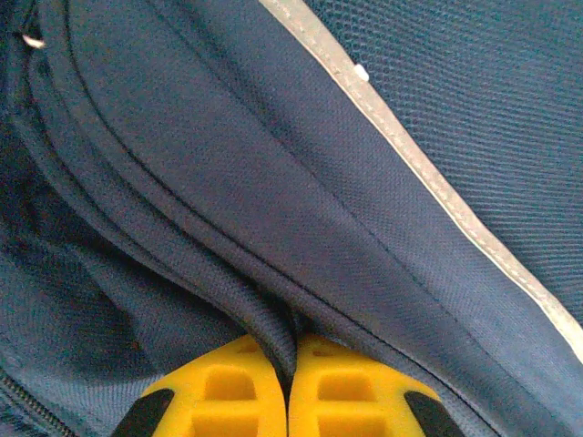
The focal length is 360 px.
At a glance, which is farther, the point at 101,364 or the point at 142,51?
the point at 101,364

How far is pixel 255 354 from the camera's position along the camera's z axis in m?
0.08

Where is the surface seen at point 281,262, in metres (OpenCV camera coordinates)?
(-0.001, 0.009, 0.079)

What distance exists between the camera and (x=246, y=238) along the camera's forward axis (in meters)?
0.08

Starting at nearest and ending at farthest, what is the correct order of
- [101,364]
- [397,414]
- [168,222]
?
[397,414]
[168,222]
[101,364]

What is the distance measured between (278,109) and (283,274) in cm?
3.5

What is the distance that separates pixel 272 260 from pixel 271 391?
0.03 meters

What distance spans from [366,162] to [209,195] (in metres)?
0.04

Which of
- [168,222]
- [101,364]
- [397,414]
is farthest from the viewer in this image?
[101,364]

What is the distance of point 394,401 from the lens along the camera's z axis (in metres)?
0.06

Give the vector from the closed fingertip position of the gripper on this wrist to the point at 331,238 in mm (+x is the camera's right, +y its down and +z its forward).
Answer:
(9, -31, -14)

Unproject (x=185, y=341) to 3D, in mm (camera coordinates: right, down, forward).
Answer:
(-27, 32, 95)

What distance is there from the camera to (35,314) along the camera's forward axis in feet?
0.31

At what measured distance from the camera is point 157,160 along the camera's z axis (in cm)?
7.2

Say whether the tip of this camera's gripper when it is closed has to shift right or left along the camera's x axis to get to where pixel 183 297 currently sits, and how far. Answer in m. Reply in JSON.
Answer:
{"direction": "left", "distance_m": 0.028}

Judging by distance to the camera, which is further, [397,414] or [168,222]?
[168,222]

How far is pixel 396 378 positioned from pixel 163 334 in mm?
60

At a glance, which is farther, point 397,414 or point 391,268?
point 391,268

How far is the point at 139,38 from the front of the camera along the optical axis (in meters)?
0.07

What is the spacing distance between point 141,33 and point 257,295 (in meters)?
0.06

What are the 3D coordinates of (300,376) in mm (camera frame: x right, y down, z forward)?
(3, 30, 69)

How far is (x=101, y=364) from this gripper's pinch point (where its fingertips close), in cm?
5.4

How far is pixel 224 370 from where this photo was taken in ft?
0.24

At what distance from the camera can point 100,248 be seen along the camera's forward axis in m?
0.10

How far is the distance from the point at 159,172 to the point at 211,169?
1.0cm

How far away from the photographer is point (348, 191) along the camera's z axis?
7.9 centimetres
